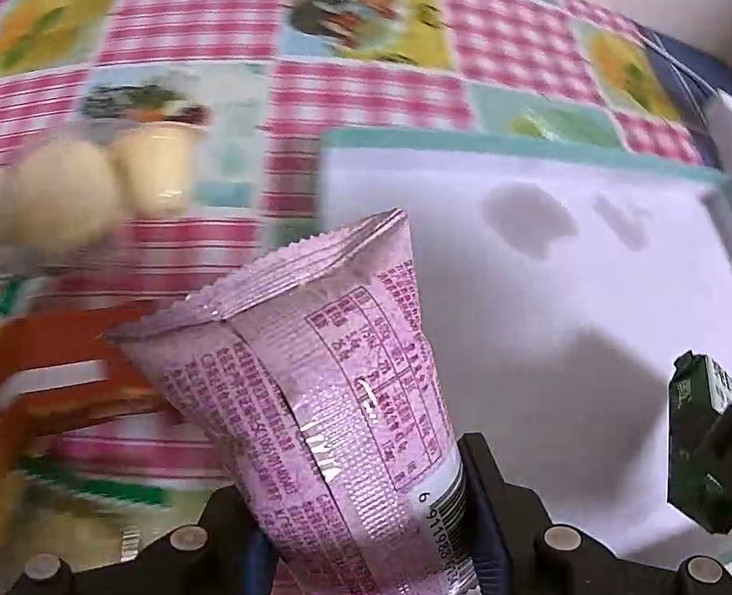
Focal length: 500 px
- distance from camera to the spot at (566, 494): 7.7in.
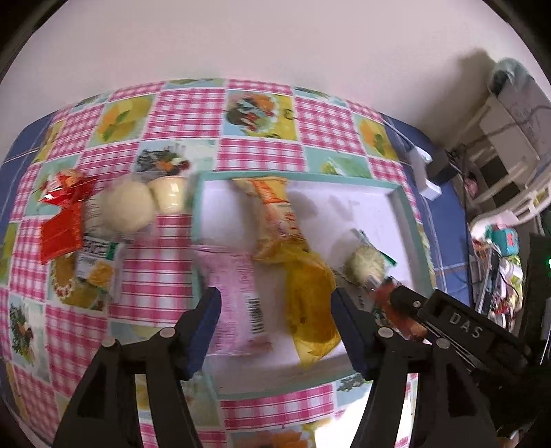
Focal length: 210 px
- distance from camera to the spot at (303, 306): 7.0in.
